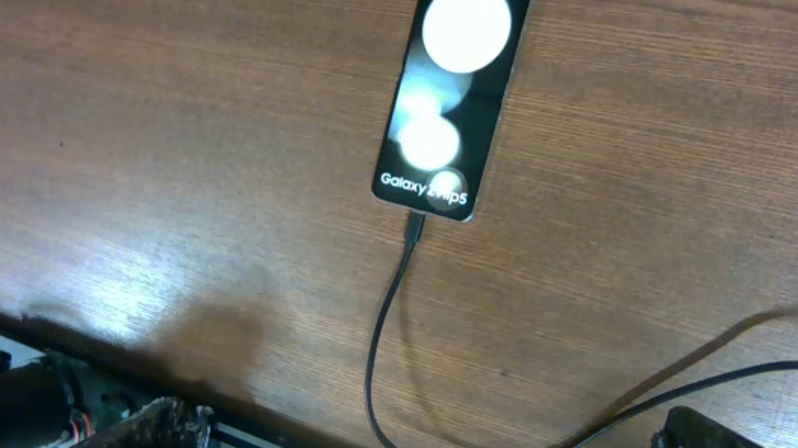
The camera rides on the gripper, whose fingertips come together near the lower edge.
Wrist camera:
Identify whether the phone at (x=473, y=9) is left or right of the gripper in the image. right
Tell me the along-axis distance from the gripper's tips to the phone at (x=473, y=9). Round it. 0.26 meters
